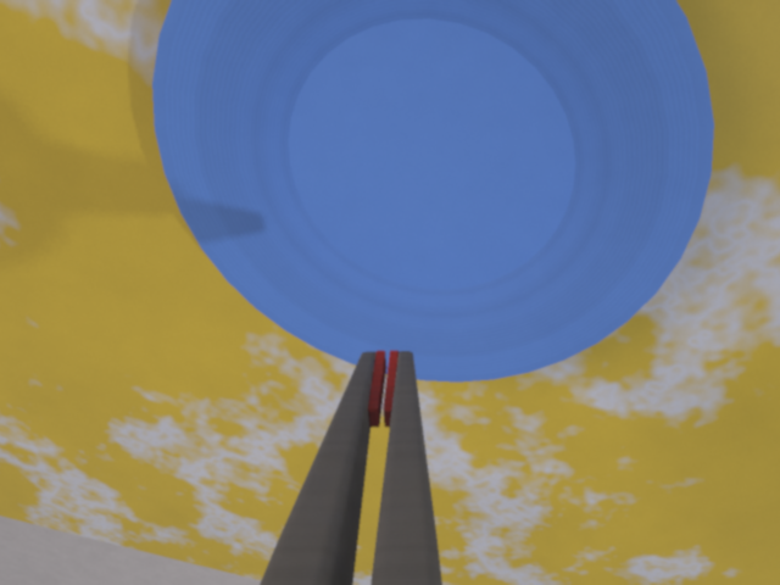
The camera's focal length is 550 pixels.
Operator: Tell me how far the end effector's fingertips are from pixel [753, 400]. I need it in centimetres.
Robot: About 16.9 cm
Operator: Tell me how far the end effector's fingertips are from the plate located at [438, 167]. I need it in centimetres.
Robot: About 6.9 cm
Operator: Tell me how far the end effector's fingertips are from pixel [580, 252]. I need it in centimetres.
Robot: About 8.0 cm
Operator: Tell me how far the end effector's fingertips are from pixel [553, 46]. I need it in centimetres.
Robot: About 9.1 cm
